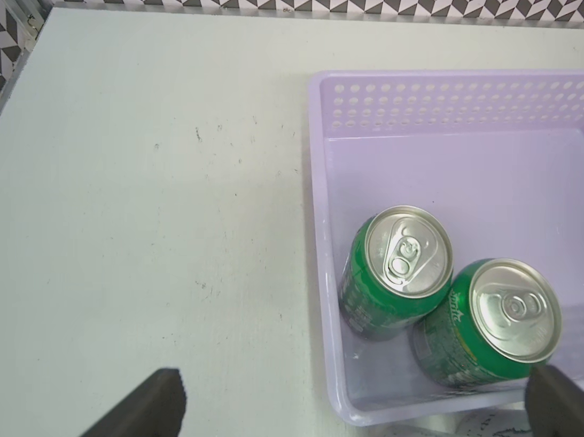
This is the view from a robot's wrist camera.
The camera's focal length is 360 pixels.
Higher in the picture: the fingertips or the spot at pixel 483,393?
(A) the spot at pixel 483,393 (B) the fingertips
B
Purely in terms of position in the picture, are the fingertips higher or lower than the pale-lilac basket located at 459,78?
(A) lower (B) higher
A
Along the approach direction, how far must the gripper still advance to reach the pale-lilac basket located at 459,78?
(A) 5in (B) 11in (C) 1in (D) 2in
B
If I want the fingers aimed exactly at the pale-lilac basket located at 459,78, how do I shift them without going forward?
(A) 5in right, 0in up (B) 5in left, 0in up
A
